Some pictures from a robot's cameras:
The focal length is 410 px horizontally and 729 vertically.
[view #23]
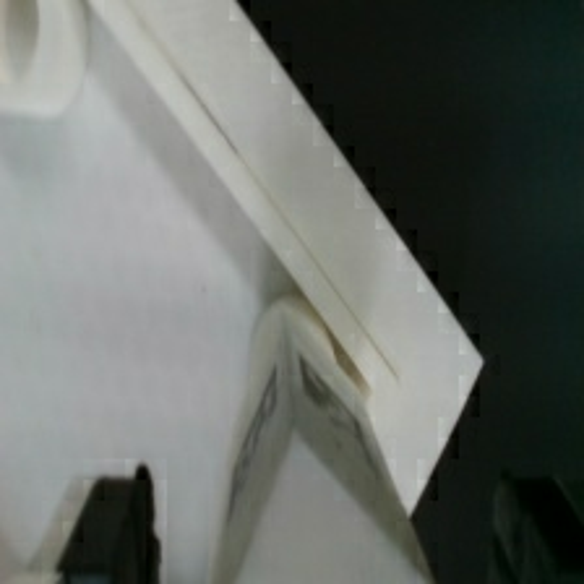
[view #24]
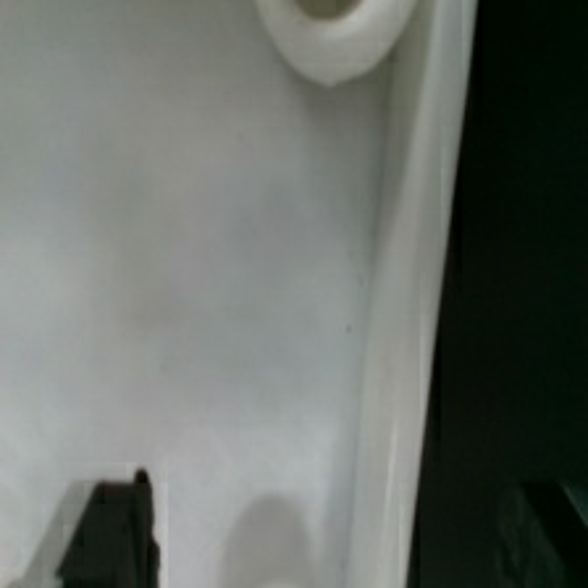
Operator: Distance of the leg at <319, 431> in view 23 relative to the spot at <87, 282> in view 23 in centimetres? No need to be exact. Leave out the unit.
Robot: 11
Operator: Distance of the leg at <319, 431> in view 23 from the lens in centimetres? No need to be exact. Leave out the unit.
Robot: 8
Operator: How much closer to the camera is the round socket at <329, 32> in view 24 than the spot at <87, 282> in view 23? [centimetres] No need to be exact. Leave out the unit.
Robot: 7
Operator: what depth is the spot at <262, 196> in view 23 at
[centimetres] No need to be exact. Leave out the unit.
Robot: 13
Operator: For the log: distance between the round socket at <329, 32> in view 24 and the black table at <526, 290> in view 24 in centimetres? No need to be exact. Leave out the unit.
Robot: 8
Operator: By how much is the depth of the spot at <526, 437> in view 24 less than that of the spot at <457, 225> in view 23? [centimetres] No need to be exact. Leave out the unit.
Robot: 3
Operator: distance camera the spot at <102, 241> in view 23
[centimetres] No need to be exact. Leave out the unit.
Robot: 15
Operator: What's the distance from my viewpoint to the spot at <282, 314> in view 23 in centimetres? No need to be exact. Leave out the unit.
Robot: 14
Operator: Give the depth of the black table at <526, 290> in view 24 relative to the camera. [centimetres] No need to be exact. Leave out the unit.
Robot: 12
